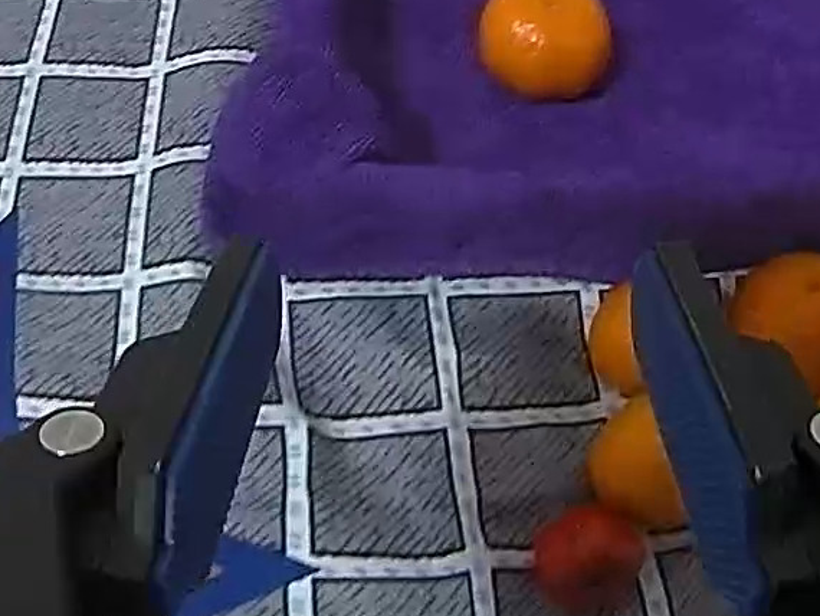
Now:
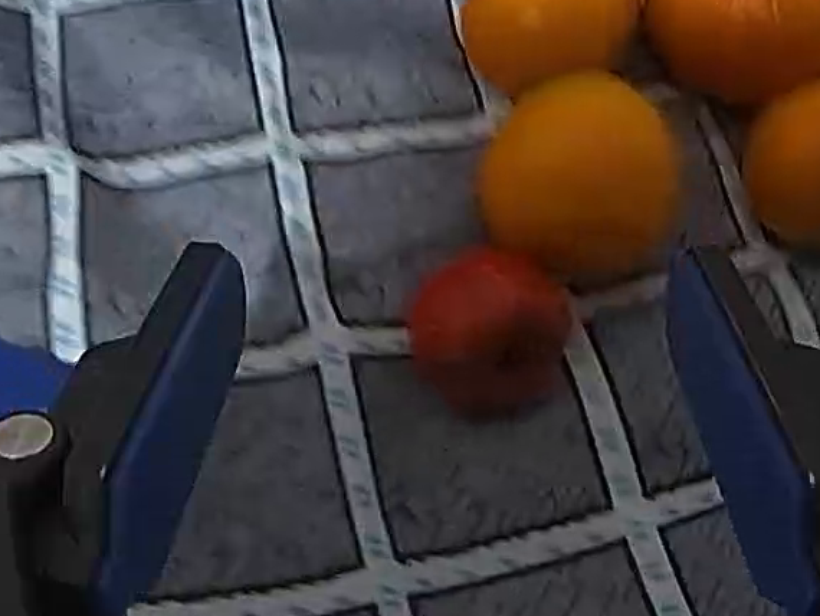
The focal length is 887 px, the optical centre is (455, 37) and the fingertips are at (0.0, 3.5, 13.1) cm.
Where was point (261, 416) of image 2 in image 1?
[426, 603]
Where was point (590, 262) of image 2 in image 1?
[663, 514]
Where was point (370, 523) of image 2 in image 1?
out of view
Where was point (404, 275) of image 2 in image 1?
[533, 515]
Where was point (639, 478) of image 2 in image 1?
out of view
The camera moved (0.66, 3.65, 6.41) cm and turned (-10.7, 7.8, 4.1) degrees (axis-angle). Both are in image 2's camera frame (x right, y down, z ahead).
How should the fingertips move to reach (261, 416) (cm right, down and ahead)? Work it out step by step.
Match in image 1: (426, 603)
Lens distortion: too large to triangulate
Depth: about 12.3 cm
Right of the camera: about -2.9 cm
Down from the camera: about 5.7 cm
From the fingertips = (right, down, depth) - fingertips = (-2.9, 5.7, 12.3) - (0.0, 3.5, 13.1) = (-2.9, 2.2, -0.8) cm
Between the fingers? no
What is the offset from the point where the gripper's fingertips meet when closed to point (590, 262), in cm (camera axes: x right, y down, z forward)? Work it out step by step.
Match in image 1: (663, 514)
Lens distortion: too large to triangulate
Depth: about 13.8 cm
Right of the camera = (x - centre x) * depth / focal length = (590 - 455) * 13.8 / 887 = 2.1 cm
Down from the camera = (y - centre y) * depth / focal length = (262 - 37) * 13.8 / 887 = 3.5 cm
From the fingertips = (right, down, depth) - fingertips = (2.1, 3.5, 13.8) - (0.0, 3.5, 13.1) = (2.1, 0.0, 0.7) cm
Between the fingers? maybe
